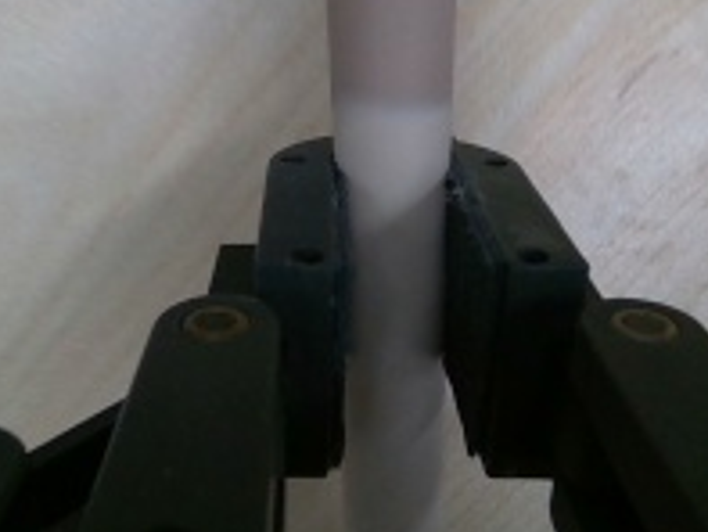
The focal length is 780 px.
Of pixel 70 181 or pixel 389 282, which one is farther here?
pixel 70 181

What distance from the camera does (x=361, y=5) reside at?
0.079 metres

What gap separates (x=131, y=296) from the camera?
0.119 metres

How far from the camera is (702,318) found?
0.126 m

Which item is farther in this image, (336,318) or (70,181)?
(70,181)

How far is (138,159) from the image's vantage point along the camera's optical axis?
0.117 meters

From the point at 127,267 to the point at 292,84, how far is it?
0.038m

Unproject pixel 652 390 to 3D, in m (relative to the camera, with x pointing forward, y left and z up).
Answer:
(0.067, -0.025, -0.010)

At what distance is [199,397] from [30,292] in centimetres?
6.5

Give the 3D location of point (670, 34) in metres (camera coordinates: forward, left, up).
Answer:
(0.120, -0.049, 0.036)

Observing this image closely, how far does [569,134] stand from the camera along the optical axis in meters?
0.121

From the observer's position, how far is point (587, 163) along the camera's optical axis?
122 mm

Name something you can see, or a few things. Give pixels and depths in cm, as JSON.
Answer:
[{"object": "pale stick", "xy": [393, 156], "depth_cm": 8.8}]

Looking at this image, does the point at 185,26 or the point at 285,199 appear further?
the point at 185,26

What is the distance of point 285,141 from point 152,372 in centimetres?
5.8

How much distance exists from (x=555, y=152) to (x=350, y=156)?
4.4 centimetres

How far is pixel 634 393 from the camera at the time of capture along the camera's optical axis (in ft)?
0.219

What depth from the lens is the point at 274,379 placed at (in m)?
0.067
